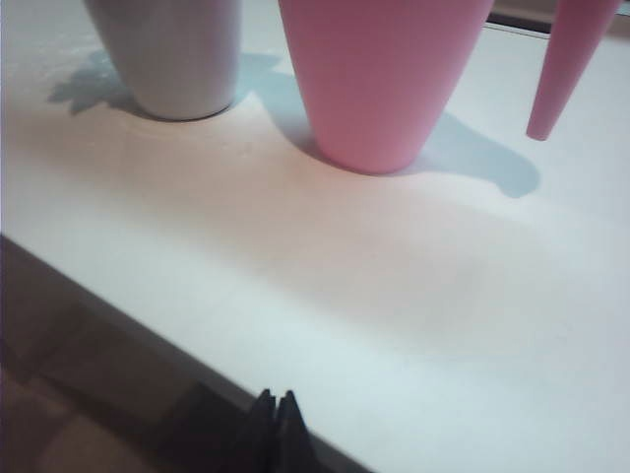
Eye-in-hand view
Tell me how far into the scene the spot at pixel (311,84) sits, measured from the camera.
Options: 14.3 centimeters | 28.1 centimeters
28.1 centimeters
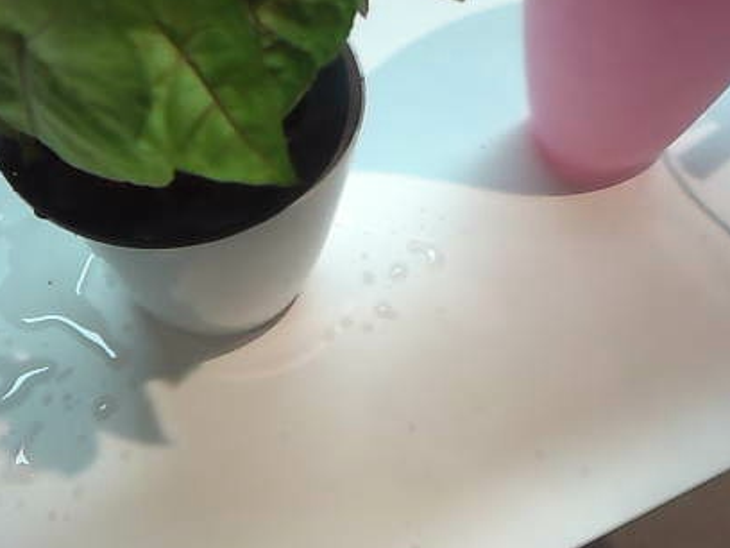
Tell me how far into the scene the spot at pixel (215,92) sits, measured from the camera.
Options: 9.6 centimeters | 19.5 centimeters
19.5 centimeters
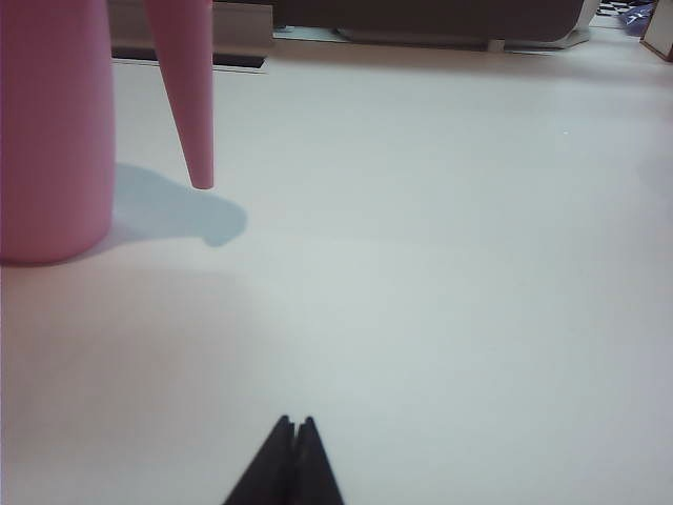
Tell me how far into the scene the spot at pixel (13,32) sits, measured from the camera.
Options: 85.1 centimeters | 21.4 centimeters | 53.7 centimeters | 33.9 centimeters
21.4 centimeters
